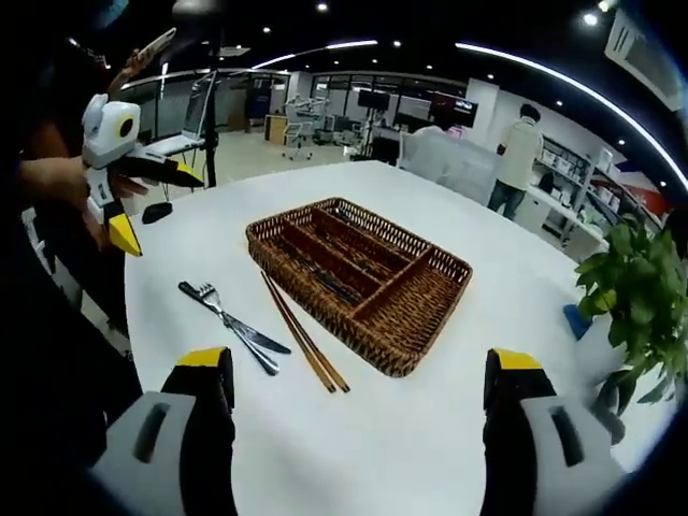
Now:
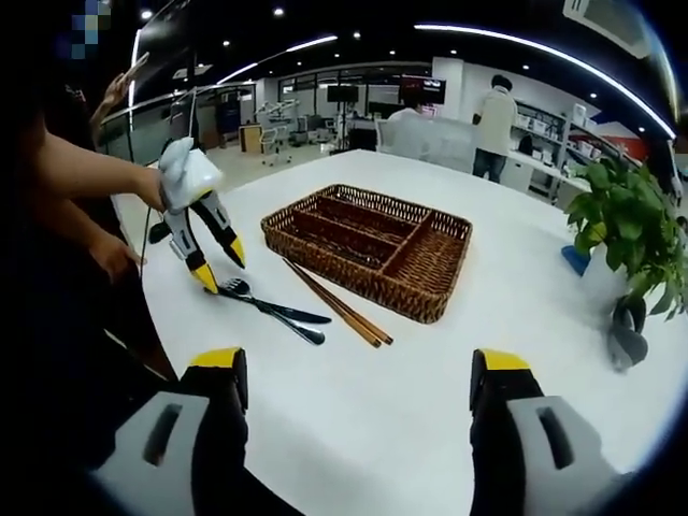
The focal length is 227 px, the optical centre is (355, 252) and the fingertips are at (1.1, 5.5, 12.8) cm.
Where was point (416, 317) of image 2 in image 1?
[382, 369]
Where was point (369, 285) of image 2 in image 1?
[338, 324]
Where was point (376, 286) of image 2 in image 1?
[345, 327]
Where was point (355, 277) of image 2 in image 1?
[325, 312]
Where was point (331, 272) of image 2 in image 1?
[303, 299]
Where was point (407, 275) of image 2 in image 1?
[386, 317]
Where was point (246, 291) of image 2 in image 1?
[215, 301]
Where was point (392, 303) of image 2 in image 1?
[360, 348]
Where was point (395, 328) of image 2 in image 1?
[355, 377]
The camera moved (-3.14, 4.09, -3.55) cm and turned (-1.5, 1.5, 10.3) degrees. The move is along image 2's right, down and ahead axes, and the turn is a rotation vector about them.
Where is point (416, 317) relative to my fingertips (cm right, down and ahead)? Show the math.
Same point in image 1: (382, 369)
Lens distortion: too large to triangulate
Depth ≈ 29.1 cm
Right of the camera ≈ 8.3 cm
Down from the camera ≈ 8.9 cm
From the fingertips = (right, down, depth) - fingertips = (8.3, 8.9, 29.1) - (1.1, 5.5, 12.8) = (7.2, 3.4, 16.3) cm
Would the fingertips close on that exact spot? no
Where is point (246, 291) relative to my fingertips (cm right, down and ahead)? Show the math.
Same point in image 1: (215, 301)
Lens distortion: too large to triangulate
Depth ≈ 32.0 cm
Right of the camera ≈ -16.9 cm
Down from the camera ≈ 6.2 cm
From the fingertips = (right, down, depth) - fingertips = (-16.9, 6.2, 32.0) - (1.1, 5.5, 12.8) = (-18.0, 0.7, 19.2) cm
Would the fingertips close on that exact spot? no
